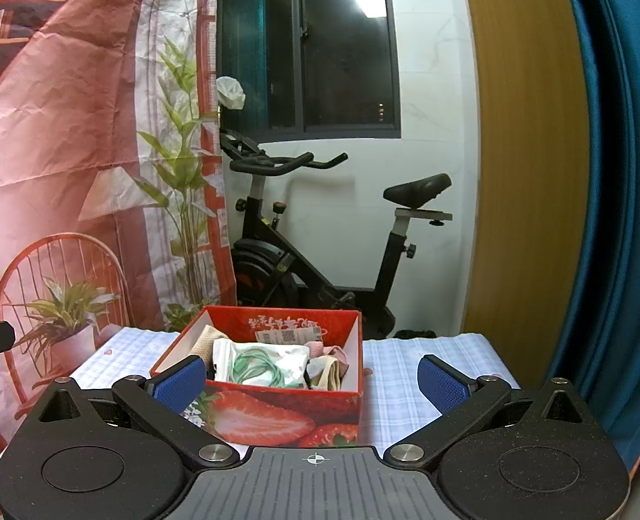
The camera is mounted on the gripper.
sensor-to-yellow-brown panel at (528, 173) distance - 64 centimeters
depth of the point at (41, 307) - 54 centimeters
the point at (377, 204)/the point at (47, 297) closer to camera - the point at (47, 297)
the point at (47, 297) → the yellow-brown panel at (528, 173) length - 116 centimeters
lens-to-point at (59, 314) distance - 59 centimeters
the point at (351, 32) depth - 132 centimeters
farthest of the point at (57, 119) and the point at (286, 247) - the point at (286, 247)
